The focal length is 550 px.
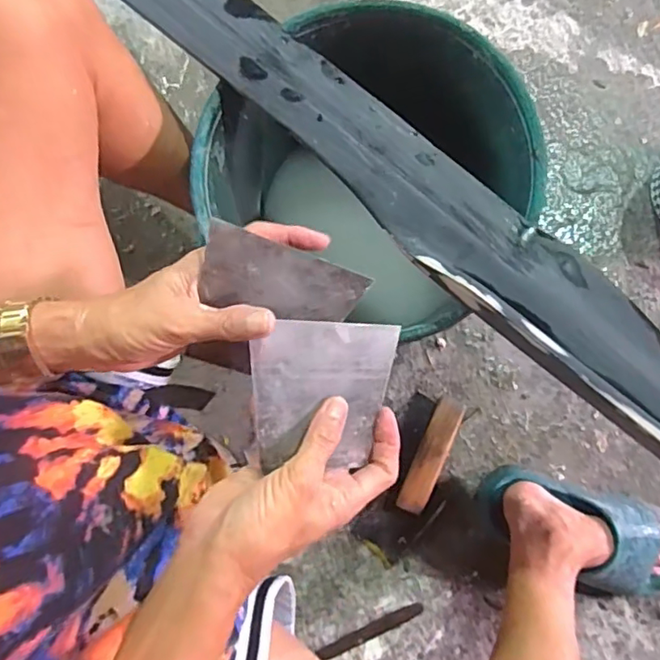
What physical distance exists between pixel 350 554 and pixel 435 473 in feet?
0.500

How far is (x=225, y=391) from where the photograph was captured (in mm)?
789

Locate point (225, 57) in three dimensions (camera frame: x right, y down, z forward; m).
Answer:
(-0.089, -0.237, 0.471)

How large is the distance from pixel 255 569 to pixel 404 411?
1.488ft

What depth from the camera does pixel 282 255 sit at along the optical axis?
0.348m

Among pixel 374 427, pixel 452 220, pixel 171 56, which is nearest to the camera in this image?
pixel 374 427

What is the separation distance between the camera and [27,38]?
35.2 centimetres

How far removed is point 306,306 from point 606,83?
691 mm

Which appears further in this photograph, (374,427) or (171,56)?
(171,56)

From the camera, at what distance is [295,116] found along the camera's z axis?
0.455 m

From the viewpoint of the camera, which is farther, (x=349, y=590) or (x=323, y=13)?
(x=349, y=590)

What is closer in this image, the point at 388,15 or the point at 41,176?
the point at 41,176

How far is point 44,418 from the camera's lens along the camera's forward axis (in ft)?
1.189

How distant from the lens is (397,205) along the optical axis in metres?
0.438

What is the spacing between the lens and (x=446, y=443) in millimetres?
735

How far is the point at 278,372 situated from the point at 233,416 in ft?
1.421

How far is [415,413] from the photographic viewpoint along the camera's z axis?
0.759 m

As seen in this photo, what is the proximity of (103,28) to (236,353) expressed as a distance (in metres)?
0.271

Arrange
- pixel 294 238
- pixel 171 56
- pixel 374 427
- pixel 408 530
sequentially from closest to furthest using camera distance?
pixel 294 238, pixel 374 427, pixel 408 530, pixel 171 56

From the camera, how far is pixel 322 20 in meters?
0.482

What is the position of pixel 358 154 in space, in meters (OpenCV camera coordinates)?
(0.025, -0.146, 0.444)

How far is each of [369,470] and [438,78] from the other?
376 millimetres

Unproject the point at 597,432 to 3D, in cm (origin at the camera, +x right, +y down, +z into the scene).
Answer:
(36.5, 13.7, 72.9)
